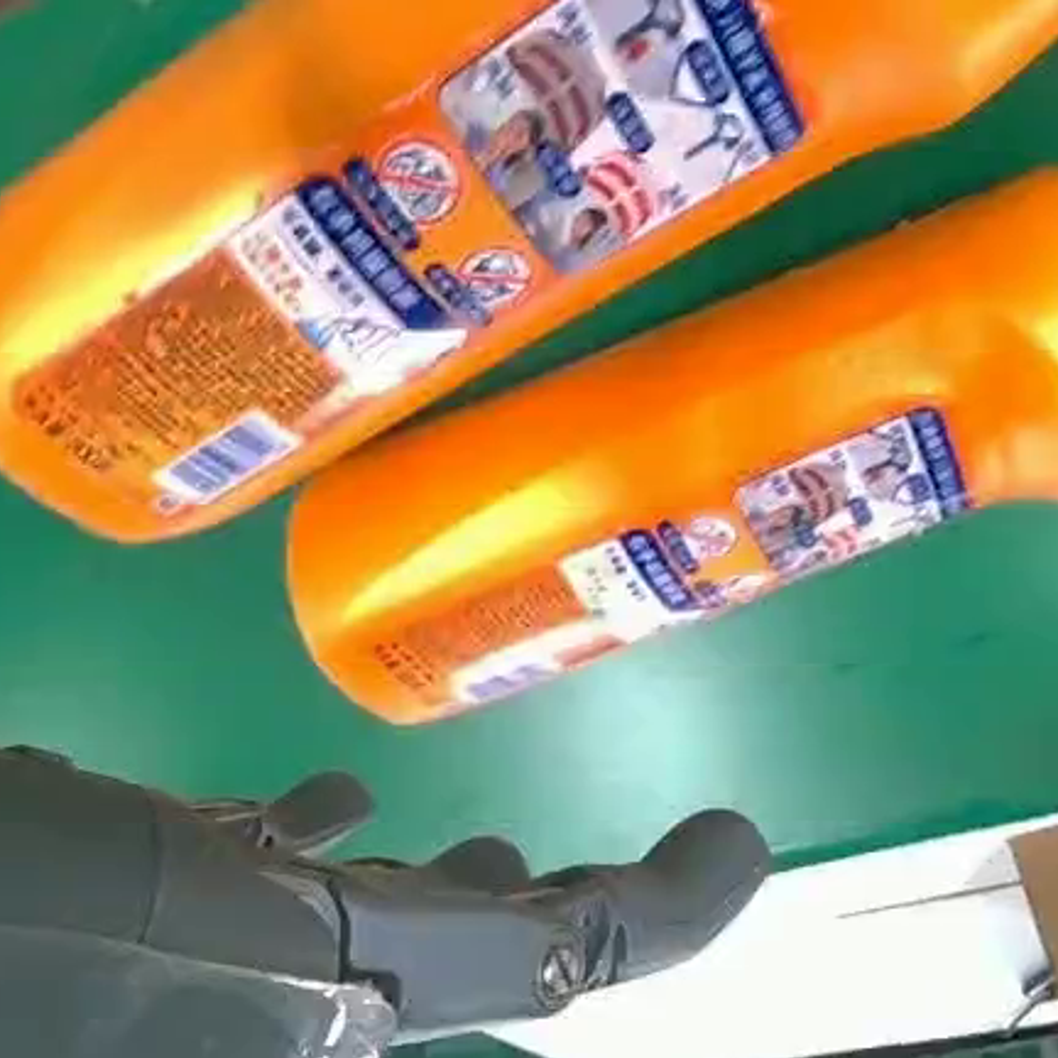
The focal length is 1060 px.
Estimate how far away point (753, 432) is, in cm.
25.3
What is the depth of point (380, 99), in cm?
18.0
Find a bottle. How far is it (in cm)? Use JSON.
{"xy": [968, 368], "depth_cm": 23.6}
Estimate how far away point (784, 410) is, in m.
0.250
